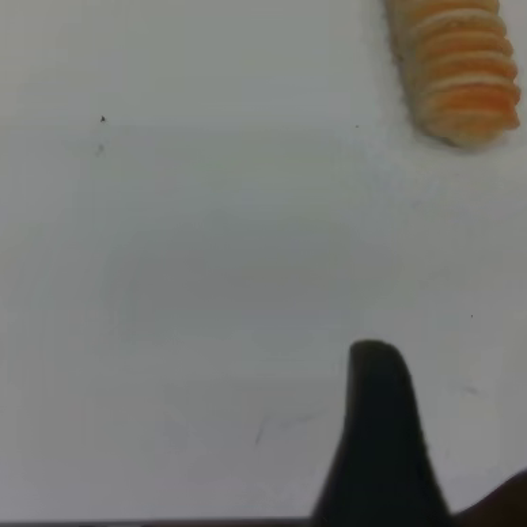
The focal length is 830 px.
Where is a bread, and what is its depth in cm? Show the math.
Position in the image: (455, 38)
Edge pixels: (394, 56), (504, 24)
Size in pixels = sqrt((504 - 394)^2 + (56 - 24)^2) = 115 px
Actual size ≈ 6.6 cm
Depth = focal length * actual size / size in pixels = 830 * 6.6 / 115 = 47.6 cm
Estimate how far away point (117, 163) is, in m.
0.48
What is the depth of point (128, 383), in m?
0.42
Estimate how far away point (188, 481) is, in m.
0.40
